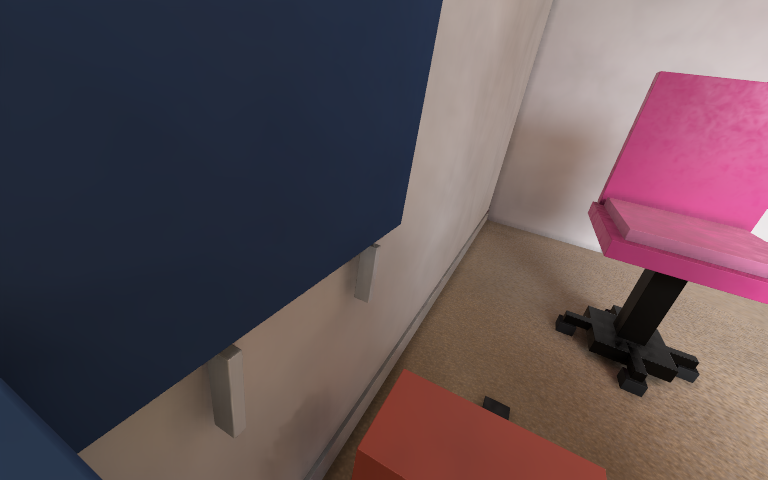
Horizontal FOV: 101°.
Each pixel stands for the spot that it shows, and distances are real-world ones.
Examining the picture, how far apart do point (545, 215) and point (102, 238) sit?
8.924ft

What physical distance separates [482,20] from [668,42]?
1911 millimetres

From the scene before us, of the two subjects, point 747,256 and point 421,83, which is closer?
point 421,83

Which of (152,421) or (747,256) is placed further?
(747,256)

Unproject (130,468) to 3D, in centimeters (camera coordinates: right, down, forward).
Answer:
(-21.9, 19.8, 27.3)

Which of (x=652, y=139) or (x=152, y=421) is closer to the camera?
(x=152, y=421)

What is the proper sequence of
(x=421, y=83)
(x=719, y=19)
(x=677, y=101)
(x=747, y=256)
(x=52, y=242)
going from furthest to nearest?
(x=719, y=19)
(x=677, y=101)
(x=747, y=256)
(x=421, y=83)
(x=52, y=242)

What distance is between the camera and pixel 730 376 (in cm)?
132.9

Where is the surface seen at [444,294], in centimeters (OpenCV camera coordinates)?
(29.9, 26.9, 156.2)

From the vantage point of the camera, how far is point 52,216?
5.37 inches

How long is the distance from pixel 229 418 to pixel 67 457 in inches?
11.20

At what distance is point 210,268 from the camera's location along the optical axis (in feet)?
0.722

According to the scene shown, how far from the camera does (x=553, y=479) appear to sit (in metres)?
0.470

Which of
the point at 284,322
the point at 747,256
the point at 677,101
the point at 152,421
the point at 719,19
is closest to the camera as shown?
the point at 152,421

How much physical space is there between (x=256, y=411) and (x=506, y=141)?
228.0 centimetres

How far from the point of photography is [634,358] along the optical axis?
1200 millimetres

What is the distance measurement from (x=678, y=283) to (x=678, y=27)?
5.494 ft

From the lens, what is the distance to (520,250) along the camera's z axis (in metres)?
2.202

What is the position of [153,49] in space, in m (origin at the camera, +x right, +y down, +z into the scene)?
(-0.109, -0.090, 0.150)

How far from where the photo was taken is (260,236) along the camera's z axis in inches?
10.01

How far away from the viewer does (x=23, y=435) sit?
0.072 m

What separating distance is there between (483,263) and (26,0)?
6.490 feet

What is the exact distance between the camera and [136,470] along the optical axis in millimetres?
280
